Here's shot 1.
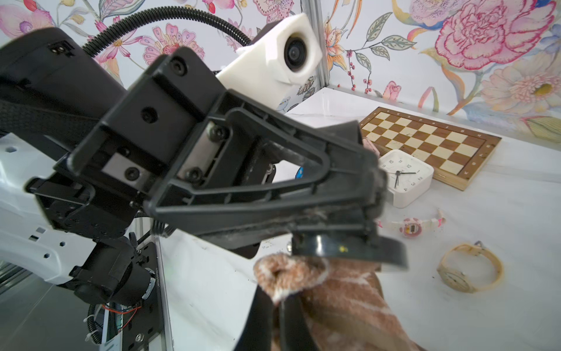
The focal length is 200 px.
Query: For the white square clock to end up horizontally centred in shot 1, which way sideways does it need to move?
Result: Left
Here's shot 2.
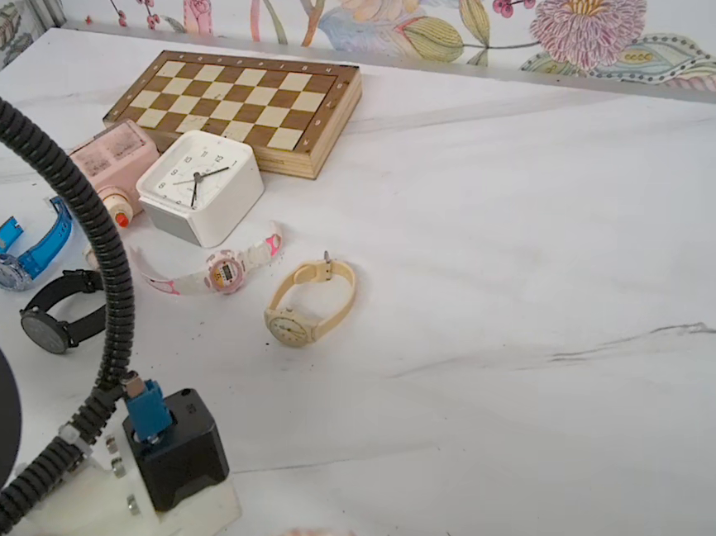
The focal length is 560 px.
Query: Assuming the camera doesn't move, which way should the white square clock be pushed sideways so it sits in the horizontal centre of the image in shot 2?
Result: Right
